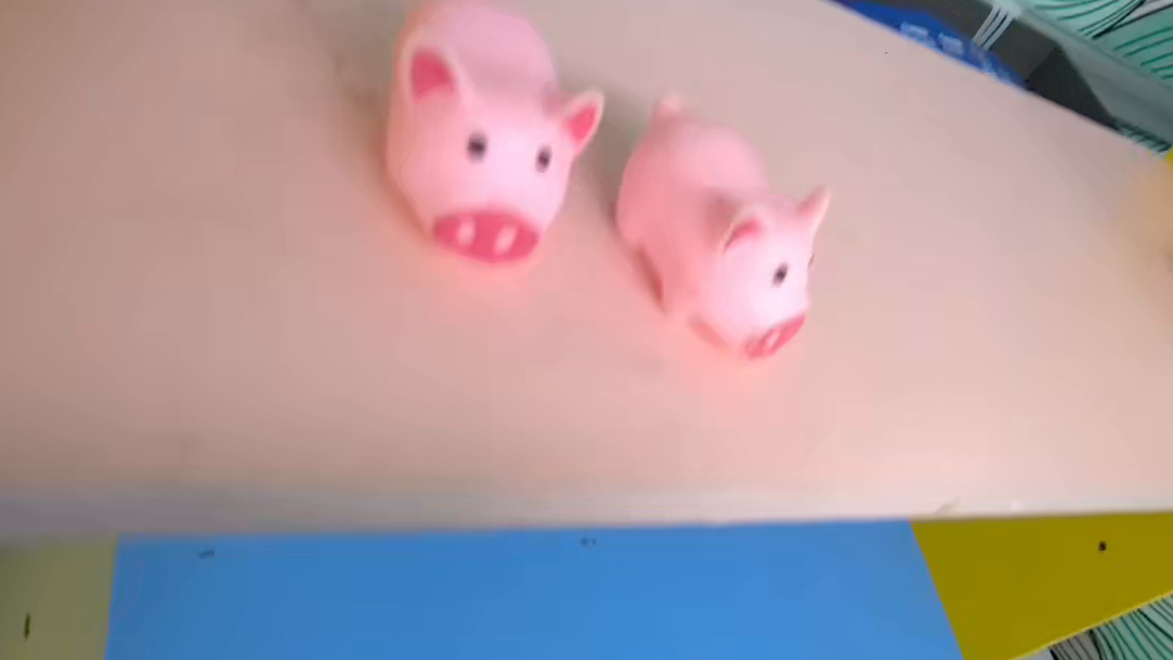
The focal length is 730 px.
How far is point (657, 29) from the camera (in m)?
0.204
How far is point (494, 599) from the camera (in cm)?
37.8
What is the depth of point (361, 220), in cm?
12.3
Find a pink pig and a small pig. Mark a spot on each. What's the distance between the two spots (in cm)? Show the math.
Pink pig: pixel (486, 132), depth ≈ 11.4 cm
Small pig: pixel (717, 236), depth ≈ 13.3 cm
Gap across the image ≈ 3.8 cm
Depth gap = 13.3 − 11.4 = 1.9 cm
Straight-line distance = √(gap across the image² + depth gap²) = √(3.8² + 1.9²) = 4.2 cm
